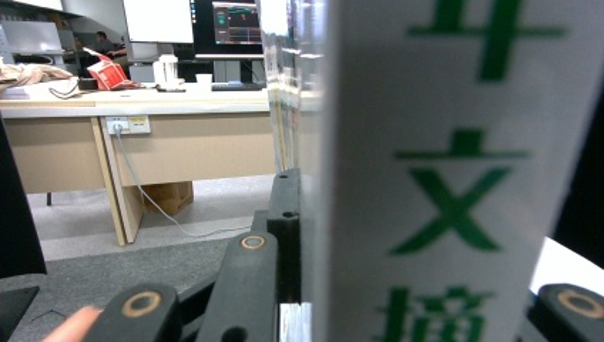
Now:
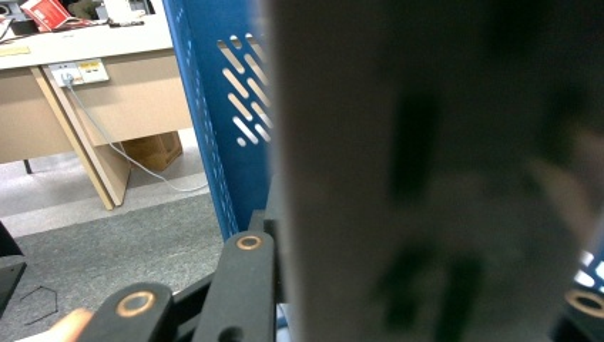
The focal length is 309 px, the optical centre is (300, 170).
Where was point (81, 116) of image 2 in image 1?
[120, 159]
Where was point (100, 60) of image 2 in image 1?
[147, 117]
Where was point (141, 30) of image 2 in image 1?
[183, 96]
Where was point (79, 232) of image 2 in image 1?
[91, 264]
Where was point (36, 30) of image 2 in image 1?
[96, 88]
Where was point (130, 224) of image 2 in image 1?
[139, 261]
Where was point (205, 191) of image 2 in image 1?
[212, 238]
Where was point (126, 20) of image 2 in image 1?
[171, 87]
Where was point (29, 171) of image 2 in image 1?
[49, 203]
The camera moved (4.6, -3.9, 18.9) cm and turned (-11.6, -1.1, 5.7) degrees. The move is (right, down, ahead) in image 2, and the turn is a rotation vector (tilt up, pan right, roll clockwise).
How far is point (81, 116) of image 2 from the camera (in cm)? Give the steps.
Same point in image 1: (120, 159)
Lens distortion: small
Without the rotation = (120, 159) rotated by (11.6, 1.1, -5.7) degrees = (121, 114)
Disparity in x = 121 − 81 = 40 px
Pixels from centre = 121 − 300 = -179 px
Depth = (focal length × move right − pixels from centre × move ahead) / disparity = (309 × 4.6 − (-179) × 18.9) / 40 = (1421.4 − (-3383.1)) / 40 = 4804.5 / 40 = 120.1 cm
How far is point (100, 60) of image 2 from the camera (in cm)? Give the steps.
Same point in image 1: (147, 117)
Lens distortion: small
Without the rotation = (147, 117) rotated by (11.6, 1.1, -5.7) degrees = (139, 67)
Disparity in x = 139 − 100 = 39 px
Pixels from centre = 139 − 300 = -161 px
Depth = (focal length × move right − pixels from centre × move ahead) / disparity = (309 × 4.6 − (-161) × 18.9) / 39 = (1421.4 − (-3042.9)) / 39 = 4464.3 / 39 = 114.5 cm
